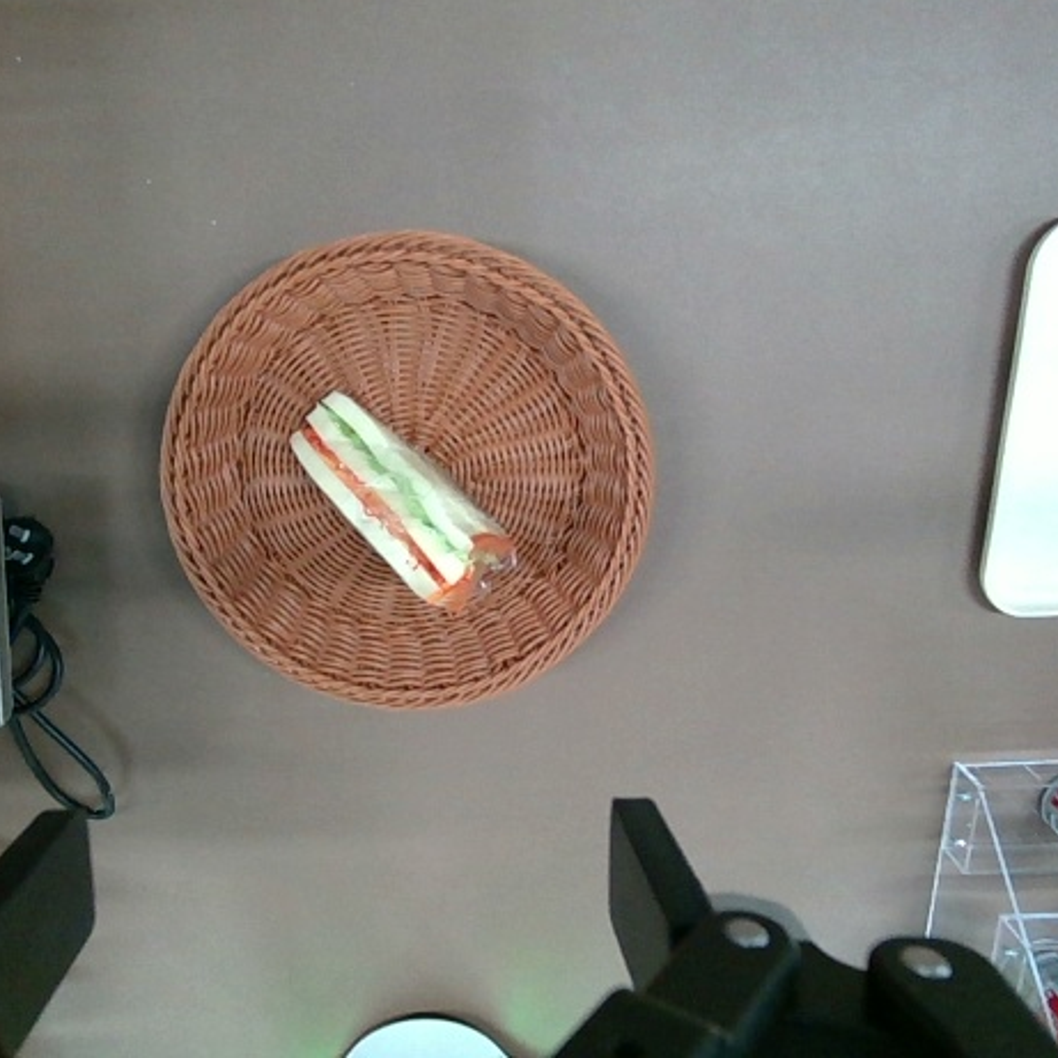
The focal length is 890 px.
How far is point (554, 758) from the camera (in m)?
0.65
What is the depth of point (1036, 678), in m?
0.64
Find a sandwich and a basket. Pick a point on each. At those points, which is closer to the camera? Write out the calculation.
Sandwich: at (398, 496), depth ≈ 49.1 cm
Basket: at (258, 554), depth ≈ 57.9 cm
Depths: 49.1 < 57.9
Closer: sandwich
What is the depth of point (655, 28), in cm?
50.8
